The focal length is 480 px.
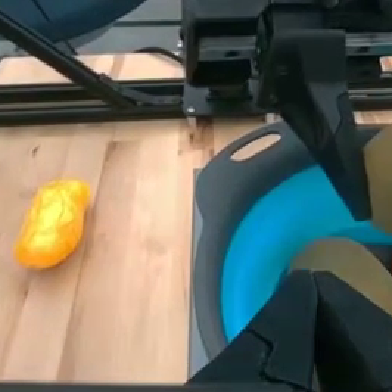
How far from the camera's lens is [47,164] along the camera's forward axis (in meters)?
0.63

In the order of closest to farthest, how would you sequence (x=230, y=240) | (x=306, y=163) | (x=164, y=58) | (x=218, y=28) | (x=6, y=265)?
(x=218, y=28)
(x=230, y=240)
(x=306, y=163)
(x=6, y=265)
(x=164, y=58)

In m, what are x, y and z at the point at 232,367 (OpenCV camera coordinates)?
(0.005, 0.022, 0.062)

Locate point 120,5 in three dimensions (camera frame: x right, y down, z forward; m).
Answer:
(-0.247, -0.647, 1.687)

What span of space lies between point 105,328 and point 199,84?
293 mm

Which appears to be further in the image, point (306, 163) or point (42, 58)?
point (42, 58)

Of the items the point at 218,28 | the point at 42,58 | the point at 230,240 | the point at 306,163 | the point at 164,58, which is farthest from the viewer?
the point at 164,58

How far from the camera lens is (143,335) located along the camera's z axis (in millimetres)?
444

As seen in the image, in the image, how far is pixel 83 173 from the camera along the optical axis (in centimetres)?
61.0

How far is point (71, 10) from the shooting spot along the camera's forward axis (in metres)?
1.62

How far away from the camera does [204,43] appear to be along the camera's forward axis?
20.3 cm

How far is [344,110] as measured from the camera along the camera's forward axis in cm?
19.3

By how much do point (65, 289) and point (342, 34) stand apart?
0.39 m

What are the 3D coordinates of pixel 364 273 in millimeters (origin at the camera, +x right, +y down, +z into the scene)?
(86, 40, 233)

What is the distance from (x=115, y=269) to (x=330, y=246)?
11.76 inches

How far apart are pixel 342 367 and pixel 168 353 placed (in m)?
0.38

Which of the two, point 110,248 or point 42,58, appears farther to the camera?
point 42,58

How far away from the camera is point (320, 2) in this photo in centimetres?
20.4

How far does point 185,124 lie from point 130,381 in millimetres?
357

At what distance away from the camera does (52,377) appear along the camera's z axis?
42.4cm

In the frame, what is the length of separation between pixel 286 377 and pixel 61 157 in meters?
0.61

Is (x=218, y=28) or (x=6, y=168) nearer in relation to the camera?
(x=218, y=28)

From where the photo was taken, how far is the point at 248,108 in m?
0.65
